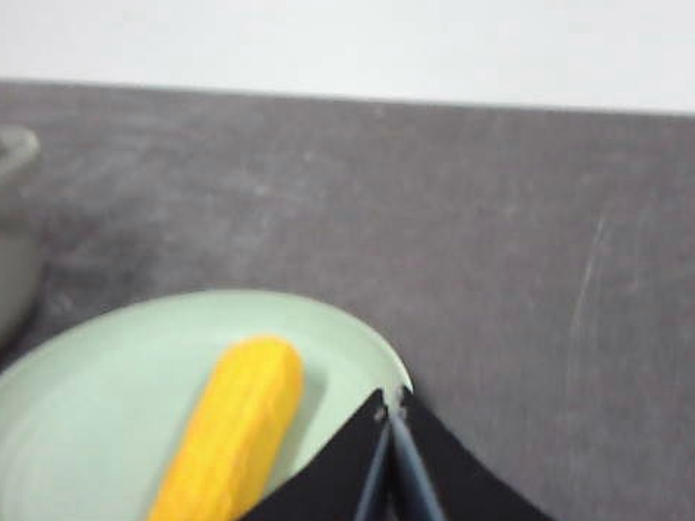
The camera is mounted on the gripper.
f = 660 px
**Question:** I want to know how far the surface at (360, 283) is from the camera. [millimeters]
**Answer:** 437

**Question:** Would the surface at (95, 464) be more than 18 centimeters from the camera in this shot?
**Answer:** Yes.

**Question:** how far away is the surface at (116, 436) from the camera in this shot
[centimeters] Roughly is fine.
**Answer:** 32

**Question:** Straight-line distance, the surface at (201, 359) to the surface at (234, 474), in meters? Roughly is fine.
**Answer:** 0.12

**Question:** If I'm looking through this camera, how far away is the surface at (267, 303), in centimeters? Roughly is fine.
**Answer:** 38

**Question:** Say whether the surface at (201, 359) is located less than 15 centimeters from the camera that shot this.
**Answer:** No.

